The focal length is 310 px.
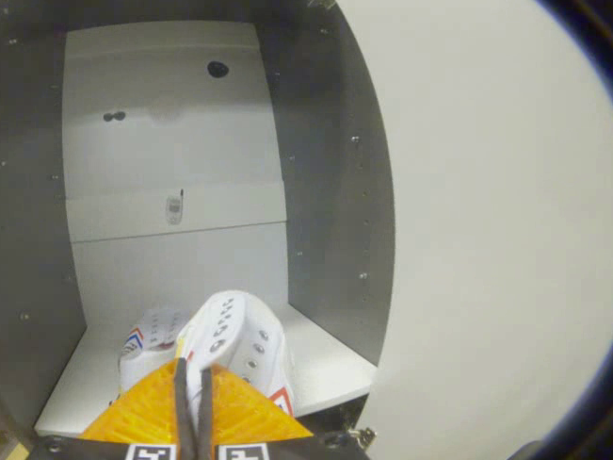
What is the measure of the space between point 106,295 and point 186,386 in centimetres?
37.2

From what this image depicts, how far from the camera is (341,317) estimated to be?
37.6 centimetres

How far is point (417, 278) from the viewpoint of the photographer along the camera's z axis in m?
0.244

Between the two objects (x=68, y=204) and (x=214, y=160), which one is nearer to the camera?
(x=68, y=204)

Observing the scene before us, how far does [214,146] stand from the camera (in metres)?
0.448

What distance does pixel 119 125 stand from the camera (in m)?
0.375

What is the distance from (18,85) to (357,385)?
1.618 feet

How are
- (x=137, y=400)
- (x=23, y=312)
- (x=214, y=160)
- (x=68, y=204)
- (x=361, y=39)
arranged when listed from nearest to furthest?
(x=137, y=400)
(x=23, y=312)
(x=361, y=39)
(x=68, y=204)
(x=214, y=160)

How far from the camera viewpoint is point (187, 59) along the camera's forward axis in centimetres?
41.7

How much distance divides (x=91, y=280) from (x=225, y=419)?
16.02 inches

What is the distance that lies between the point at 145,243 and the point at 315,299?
0.270 m

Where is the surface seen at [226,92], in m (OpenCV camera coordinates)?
(-0.114, -0.260, 0.452)

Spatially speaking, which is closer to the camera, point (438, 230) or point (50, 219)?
point (438, 230)

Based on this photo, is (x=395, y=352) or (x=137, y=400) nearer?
(x=137, y=400)

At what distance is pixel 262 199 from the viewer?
489mm

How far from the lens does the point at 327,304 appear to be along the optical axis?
1.351 ft

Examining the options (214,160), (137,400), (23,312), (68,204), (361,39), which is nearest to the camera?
(137,400)

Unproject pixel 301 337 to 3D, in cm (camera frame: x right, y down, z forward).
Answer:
(0.2, 16.2, 39.2)

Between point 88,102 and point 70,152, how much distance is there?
0.324 ft

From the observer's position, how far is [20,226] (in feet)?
0.630

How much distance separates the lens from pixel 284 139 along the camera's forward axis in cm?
47.4

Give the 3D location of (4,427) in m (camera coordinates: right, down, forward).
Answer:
(-0.505, 0.447, 0.238)

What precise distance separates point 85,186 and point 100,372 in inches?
11.90
